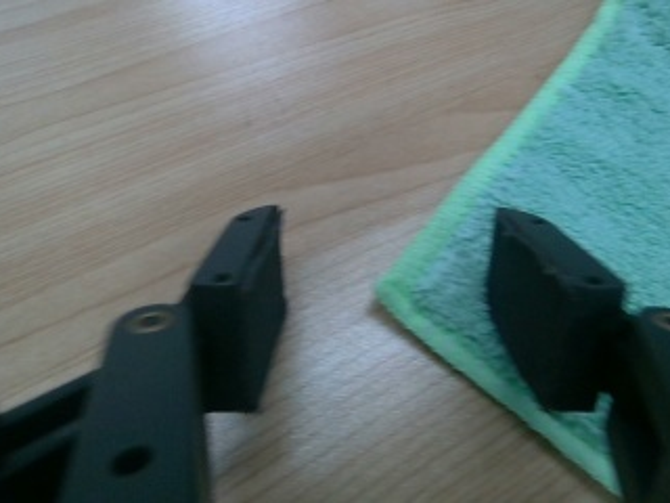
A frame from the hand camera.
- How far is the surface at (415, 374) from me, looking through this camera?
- about 100 mm
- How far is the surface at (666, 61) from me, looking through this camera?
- about 146 mm
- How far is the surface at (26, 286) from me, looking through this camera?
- about 111 mm
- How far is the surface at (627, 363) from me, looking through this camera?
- about 66 mm
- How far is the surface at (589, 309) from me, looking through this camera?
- about 68 mm
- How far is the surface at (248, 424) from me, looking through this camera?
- about 96 mm
